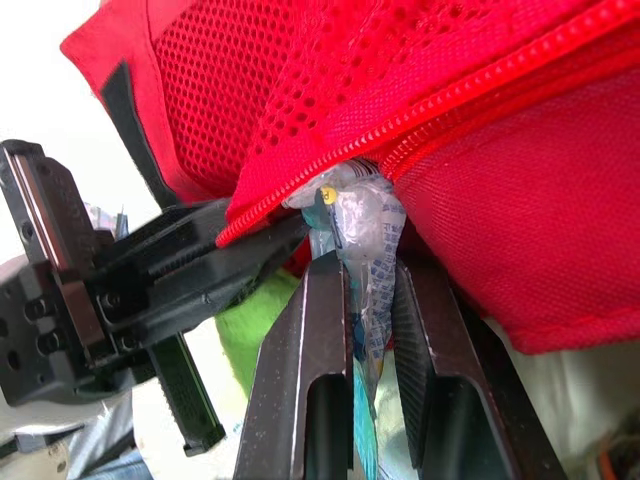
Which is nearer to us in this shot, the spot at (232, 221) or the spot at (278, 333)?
spot at (278, 333)
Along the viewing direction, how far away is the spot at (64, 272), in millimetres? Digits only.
108
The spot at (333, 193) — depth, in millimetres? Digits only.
79
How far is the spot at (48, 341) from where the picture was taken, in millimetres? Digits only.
107
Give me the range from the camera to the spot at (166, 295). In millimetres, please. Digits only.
111
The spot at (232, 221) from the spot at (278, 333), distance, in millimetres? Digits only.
38
